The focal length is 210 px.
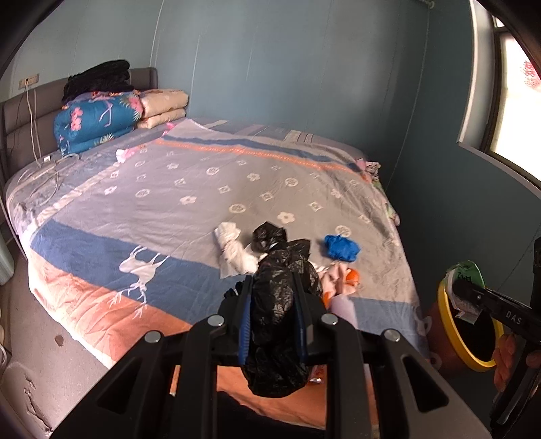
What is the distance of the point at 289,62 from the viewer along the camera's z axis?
132.2 cm

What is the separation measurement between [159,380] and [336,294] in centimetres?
32.7

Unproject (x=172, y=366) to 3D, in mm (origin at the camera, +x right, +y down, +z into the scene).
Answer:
(-38, 53, 60)

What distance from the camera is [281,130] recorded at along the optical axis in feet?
5.127

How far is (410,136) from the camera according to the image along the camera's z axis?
1.297m

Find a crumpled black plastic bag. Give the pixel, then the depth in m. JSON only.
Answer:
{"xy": [276, 324], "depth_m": 0.097}

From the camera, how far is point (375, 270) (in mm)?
430

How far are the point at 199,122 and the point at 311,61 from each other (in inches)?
43.02

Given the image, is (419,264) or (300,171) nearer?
(300,171)

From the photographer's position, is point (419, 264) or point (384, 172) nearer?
point (419, 264)

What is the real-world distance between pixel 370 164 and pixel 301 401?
3.547ft

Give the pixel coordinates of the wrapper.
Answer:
(475, 274)

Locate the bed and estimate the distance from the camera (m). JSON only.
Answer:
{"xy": [189, 189], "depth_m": 0.600}

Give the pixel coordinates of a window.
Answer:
(514, 88)

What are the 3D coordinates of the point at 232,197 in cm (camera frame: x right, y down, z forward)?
(-11.2, -9.3, 59.9)

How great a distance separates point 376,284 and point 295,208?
1.009 feet

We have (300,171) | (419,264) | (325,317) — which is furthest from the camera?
(419,264)

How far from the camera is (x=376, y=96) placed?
1.277 m

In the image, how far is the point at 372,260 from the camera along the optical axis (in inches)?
17.94

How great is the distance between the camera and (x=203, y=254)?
15.99 inches

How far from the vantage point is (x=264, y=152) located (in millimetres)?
877
